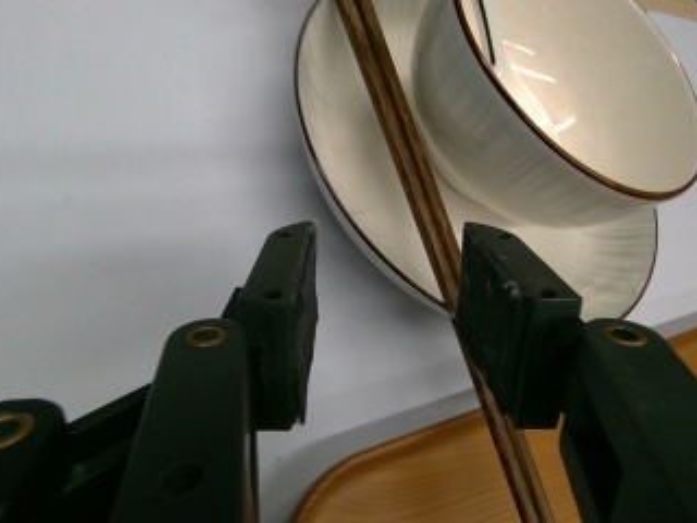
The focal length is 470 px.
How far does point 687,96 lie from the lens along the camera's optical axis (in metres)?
0.180

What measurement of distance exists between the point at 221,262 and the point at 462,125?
91 mm

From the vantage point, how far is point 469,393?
0.586 feet

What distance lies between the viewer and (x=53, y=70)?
156mm

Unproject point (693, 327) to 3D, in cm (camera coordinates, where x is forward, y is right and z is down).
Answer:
(24.9, 18.7, 3.6)

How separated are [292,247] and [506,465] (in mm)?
79

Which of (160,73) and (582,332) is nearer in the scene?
(582,332)

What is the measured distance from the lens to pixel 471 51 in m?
0.137

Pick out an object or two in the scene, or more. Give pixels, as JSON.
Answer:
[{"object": "plate", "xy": [356, 205]}]

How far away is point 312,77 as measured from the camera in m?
0.175

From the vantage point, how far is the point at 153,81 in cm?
17.1

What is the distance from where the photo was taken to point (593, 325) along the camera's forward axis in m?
0.077

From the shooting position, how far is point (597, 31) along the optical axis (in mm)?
192

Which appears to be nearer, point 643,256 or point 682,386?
point 682,386

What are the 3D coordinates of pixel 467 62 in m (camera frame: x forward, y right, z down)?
(0.140, 0.036, -0.060)

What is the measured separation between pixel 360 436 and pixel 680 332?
0.192 m

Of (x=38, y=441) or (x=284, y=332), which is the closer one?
(x=38, y=441)

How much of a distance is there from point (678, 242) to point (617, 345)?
0.823 ft
